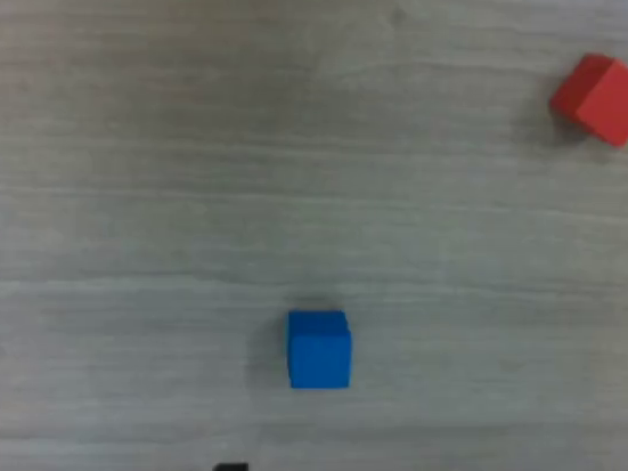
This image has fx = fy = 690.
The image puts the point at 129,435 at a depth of 32.5 cm.
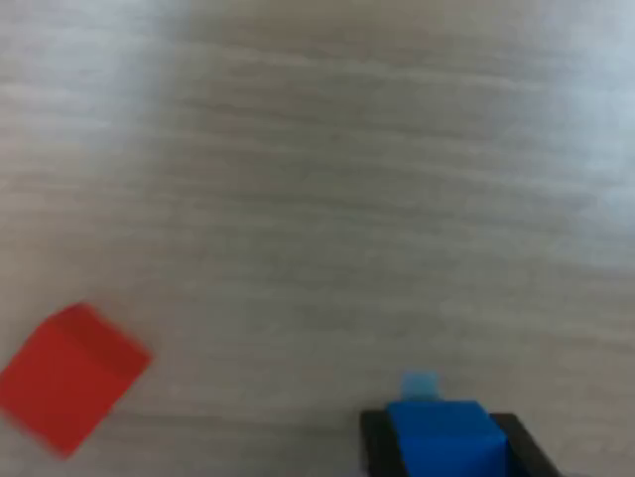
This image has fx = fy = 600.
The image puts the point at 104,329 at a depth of 16.3 cm.
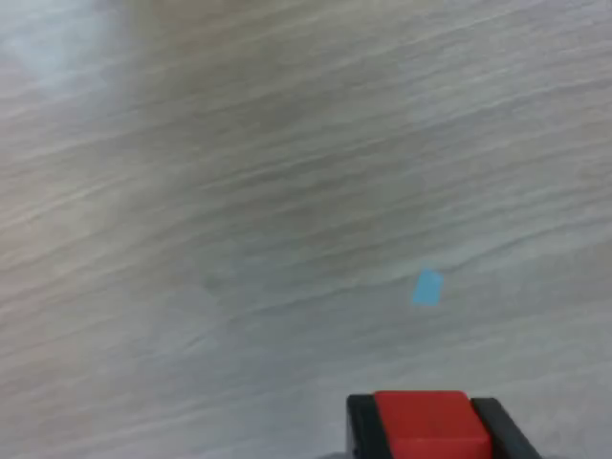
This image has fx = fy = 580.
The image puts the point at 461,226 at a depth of 23.0 cm.
